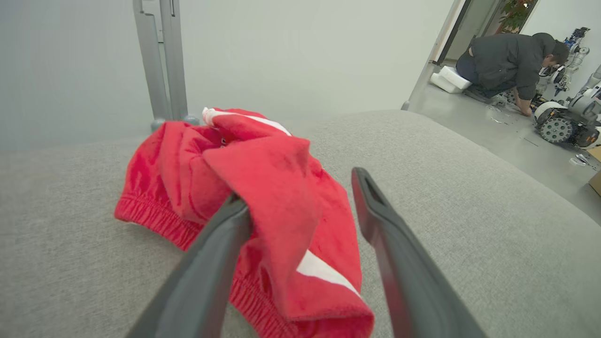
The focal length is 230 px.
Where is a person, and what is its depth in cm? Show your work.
Position in the image: (508, 57)
Edges: (471, 41), (537, 83)
Size in pixels = sqrt((537 - 471)^2 + (83 - 41)^2) = 78 px
Actual size ≈ 71.3 cm
Distance = focal length * actual size / size in pixels = 230 * 71.3 / 78 = 210.2 cm
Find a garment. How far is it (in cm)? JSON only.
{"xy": [188, 169], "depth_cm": 12.4}
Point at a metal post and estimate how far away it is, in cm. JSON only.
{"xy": [174, 61], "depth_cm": 49.9}
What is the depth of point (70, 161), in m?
0.227
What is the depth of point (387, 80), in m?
0.911
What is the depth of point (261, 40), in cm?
56.9
